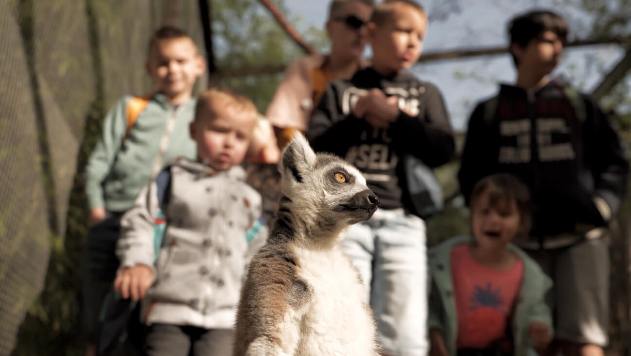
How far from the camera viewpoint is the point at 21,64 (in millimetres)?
2957

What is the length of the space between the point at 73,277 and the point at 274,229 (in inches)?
105

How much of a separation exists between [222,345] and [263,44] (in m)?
4.58

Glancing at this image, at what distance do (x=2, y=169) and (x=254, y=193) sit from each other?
1145 mm

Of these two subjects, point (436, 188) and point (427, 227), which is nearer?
point (436, 188)

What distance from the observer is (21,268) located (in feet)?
9.92

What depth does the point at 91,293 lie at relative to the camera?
306 centimetres

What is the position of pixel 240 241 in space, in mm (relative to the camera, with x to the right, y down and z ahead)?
(-311, 262, 2475)

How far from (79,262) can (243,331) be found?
2771mm

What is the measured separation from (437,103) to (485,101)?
693mm

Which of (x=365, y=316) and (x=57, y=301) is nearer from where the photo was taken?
(x=365, y=316)

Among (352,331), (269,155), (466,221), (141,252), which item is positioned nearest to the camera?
(352,331)

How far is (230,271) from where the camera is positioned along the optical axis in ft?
7.86

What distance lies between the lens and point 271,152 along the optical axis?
3.25m

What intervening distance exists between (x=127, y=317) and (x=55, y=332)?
1.48 metres

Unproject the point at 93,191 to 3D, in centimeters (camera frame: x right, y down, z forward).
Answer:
(-115, 7, 311)

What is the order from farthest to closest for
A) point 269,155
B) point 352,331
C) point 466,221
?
point 466,221
point 269,155
point 352,331

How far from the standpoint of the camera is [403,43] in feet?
8.78

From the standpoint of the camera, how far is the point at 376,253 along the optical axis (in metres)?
2.44

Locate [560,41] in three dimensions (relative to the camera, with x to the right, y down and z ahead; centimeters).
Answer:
(136, -76, 332)

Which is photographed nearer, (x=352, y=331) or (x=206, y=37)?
(x=352, y=331)

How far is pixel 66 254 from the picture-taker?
3756 mm

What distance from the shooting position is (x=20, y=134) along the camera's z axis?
2.94 metres
